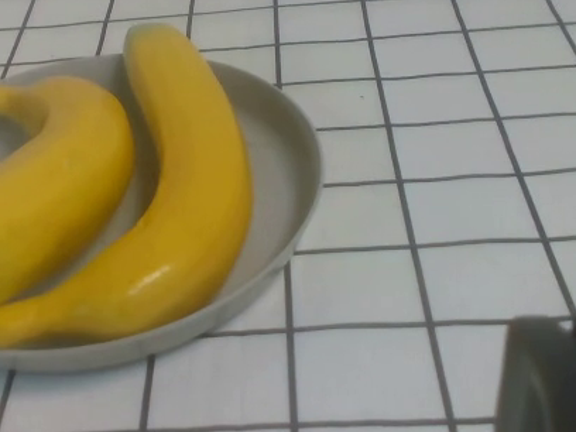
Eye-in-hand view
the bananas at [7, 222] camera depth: 27 centimetres
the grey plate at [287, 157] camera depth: 37 centimetres
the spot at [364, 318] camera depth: 30 centimetres
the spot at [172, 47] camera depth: 38 centimetres
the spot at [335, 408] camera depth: 28 centimetres
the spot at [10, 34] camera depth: 48 centimetres
